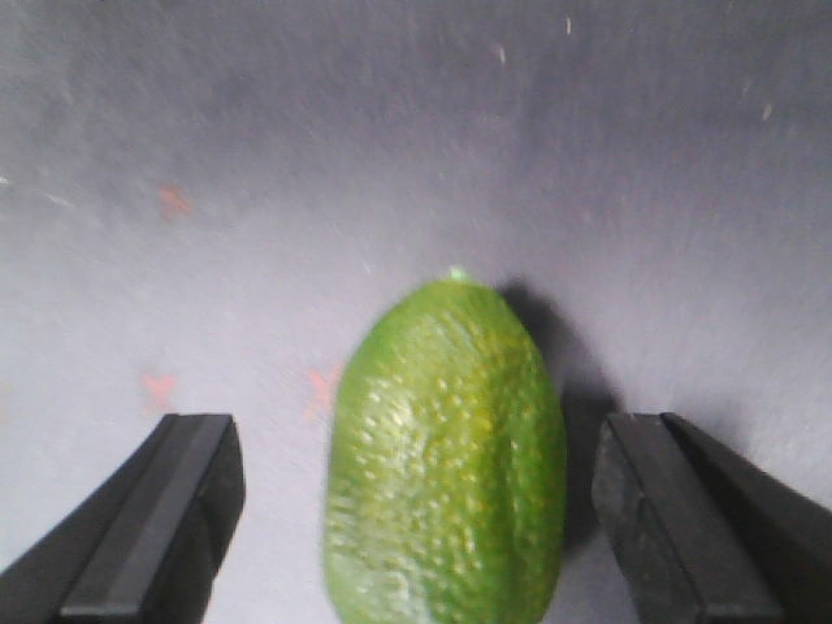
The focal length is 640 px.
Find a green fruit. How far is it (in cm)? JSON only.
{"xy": [446, 490], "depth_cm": 11.5}
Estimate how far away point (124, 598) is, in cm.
7.0
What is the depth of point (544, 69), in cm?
16.0
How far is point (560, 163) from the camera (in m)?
0.155
